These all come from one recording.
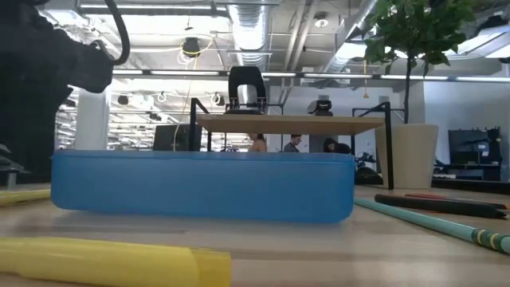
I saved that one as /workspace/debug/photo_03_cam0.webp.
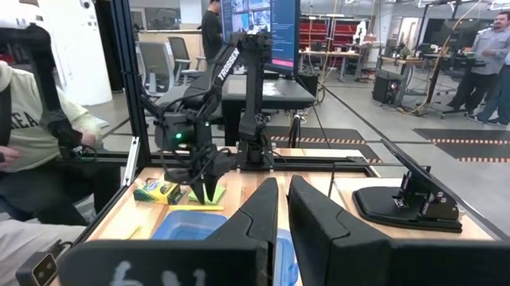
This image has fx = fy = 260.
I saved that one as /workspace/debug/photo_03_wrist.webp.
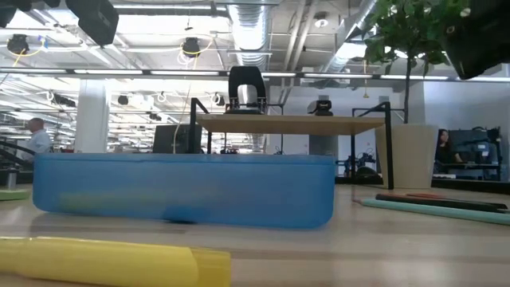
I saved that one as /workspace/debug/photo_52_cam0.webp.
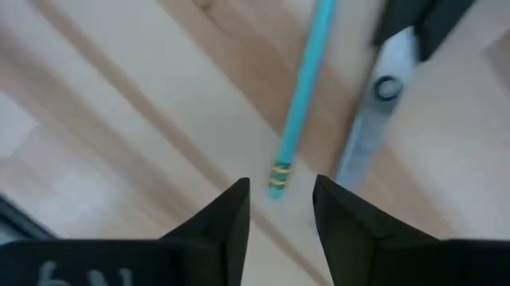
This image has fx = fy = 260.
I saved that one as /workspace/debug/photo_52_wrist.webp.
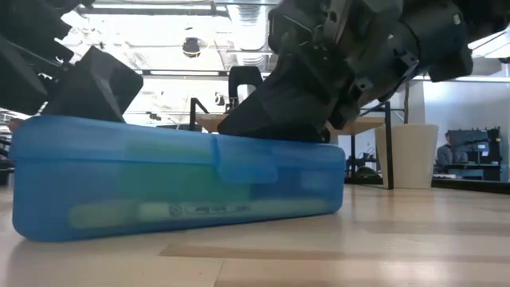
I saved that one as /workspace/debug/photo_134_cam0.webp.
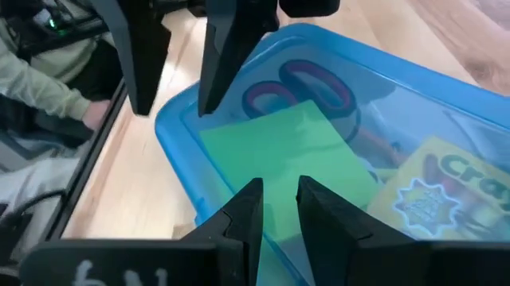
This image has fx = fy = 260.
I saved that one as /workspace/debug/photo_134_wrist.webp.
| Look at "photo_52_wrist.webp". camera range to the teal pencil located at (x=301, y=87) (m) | 0.1 |
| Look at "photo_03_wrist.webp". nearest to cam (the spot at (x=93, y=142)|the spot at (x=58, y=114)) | spot at (x=58, y=114) |
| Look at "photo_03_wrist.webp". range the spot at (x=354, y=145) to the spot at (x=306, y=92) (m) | 1.7 |
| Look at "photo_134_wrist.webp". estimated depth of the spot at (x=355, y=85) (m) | 0.2 |
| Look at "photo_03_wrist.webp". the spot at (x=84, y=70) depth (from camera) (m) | 3.4 |
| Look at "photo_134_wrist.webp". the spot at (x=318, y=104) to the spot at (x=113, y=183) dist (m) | 0.2 |
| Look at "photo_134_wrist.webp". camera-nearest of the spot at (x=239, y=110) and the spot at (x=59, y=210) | spot at (x=239, y=110) |
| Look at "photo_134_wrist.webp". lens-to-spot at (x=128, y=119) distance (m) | 0.3 |
